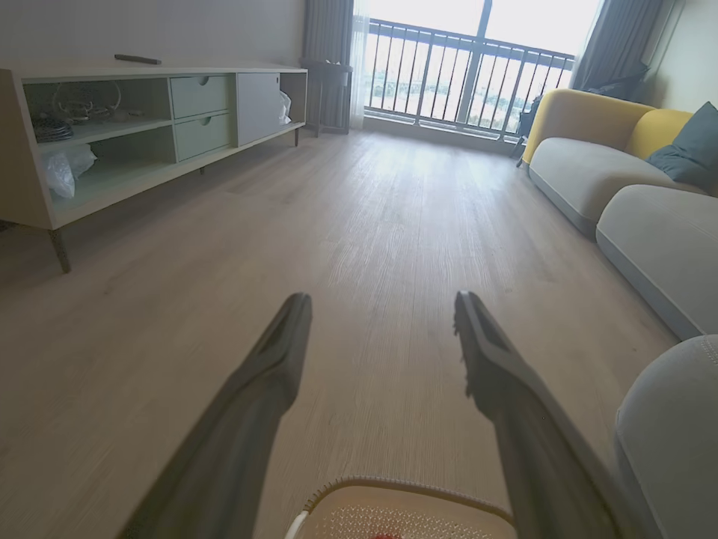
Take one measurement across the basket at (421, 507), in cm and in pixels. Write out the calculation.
Physical span ≈ 23.6 cm
Edge pixels: (304, 507), (499, 507)
Span in the image = 499 − 304 = 195 px
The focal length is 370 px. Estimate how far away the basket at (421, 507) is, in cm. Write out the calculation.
Depth = focal length × physical span / span in the image = 370 × 23.6 / 195 = 44.8 cm
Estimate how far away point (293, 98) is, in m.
2.41
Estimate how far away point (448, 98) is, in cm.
354.7
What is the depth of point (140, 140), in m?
1.29
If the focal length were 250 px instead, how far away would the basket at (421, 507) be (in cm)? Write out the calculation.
Depth = focal length × physical span / span in the image = 250 × 23.6 / 195 = 30.3 cm
